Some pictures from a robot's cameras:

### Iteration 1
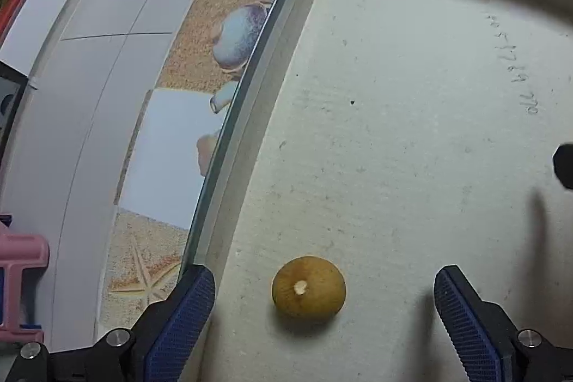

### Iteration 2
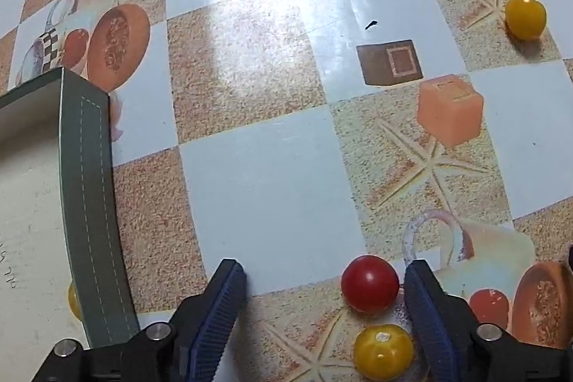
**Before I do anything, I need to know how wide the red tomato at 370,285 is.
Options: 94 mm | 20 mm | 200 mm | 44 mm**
20 mm


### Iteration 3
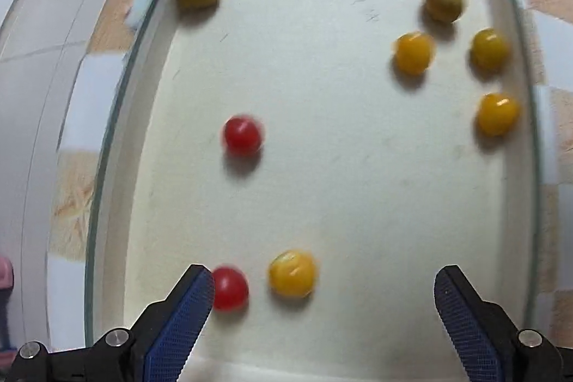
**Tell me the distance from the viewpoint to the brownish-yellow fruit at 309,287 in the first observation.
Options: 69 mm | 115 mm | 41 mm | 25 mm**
115 mm

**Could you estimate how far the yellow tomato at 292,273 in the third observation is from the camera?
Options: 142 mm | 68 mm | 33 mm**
142 mm

